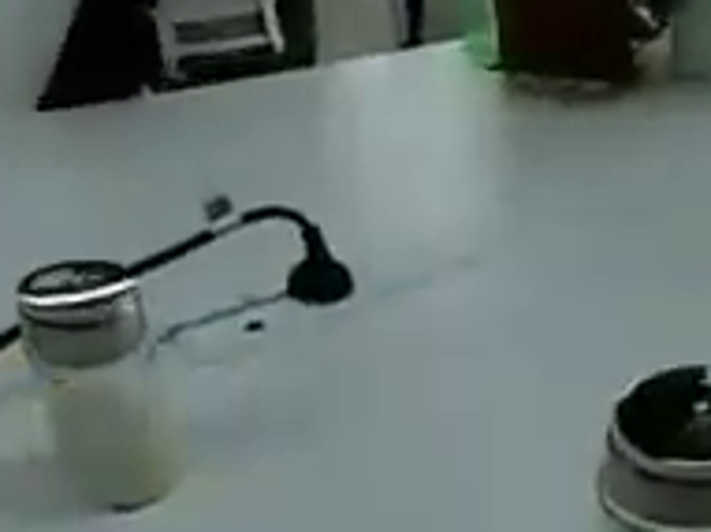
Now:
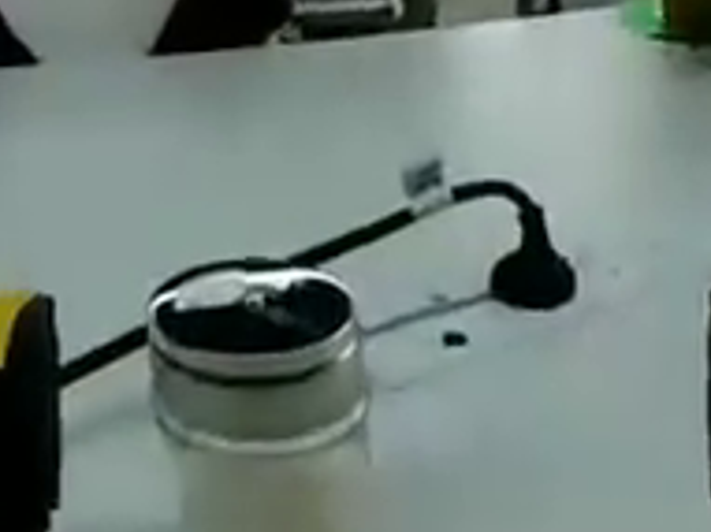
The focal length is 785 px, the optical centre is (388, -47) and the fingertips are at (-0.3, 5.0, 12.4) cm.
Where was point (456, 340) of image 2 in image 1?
[255, 327]
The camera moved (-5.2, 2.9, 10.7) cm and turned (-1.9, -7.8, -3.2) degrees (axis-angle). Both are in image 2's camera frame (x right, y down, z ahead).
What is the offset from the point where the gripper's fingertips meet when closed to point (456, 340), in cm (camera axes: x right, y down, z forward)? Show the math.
In image 1: (255, 327)
Lens distortion: too large to triangulate
Depth ≈ 27.8 cm
Right of the camera ≈ 2.6 cm
Down from the camera ≈ 15.1 cm
From the fingertips = (right, down, depth) − fingertips = (2.6, 15.1, 27.8) − (-0.3, 5.0, 12.4) = (2.9, 10.1, 15.4) cm
Between the fingers? no
